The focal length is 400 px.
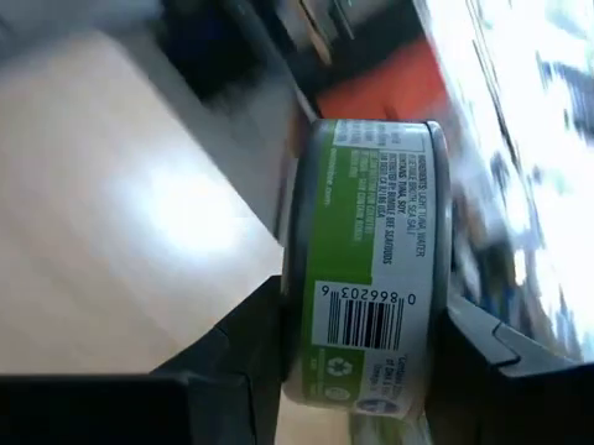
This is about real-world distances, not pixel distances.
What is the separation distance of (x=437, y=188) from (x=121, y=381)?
0.220ft

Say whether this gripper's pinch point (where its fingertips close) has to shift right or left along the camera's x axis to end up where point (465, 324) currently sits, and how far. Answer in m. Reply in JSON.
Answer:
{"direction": "right", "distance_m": 0.018}

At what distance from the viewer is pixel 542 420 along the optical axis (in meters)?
0.048

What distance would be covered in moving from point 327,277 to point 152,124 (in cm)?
18.6

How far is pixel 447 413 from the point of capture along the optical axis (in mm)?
74

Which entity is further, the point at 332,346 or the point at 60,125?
the point at 60,125

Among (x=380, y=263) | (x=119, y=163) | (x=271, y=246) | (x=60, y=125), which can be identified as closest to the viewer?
(x=380, y=263)

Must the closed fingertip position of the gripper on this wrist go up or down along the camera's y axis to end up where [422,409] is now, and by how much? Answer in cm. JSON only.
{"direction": "down", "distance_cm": 2.1}

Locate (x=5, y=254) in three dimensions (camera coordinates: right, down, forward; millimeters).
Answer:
(-91, 10, 127)

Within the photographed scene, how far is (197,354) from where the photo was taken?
0.210 ft

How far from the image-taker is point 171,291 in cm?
18.5

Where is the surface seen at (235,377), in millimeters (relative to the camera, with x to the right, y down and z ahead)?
(-9, 22, 57)

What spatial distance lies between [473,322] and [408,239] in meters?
0.020

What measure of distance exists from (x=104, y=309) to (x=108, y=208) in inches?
1.80

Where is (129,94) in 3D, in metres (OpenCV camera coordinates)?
(-0.092, -0.070, 0.221)

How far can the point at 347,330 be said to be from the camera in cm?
7.9

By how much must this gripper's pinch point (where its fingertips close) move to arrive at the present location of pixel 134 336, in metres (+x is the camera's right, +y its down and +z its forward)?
(-0.076, 0.024, 0.047)

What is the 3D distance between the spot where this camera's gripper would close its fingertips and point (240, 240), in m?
0.161

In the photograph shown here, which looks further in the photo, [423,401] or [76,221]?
[76,221]

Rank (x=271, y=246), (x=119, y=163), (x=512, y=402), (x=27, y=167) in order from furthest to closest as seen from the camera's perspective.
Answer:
(x=271, y=246) → (x=119, y=163) → (x=27, y=167) → (x=512, y=402)

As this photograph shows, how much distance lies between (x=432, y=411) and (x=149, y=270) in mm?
136

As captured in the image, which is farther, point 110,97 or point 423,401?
point 110,97

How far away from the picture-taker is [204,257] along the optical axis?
8.63 inches

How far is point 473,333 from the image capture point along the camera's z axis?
2.76 inches

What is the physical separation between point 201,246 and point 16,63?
0.373 ft

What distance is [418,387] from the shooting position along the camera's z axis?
8.2 centimetres

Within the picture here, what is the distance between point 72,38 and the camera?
0.657 ft
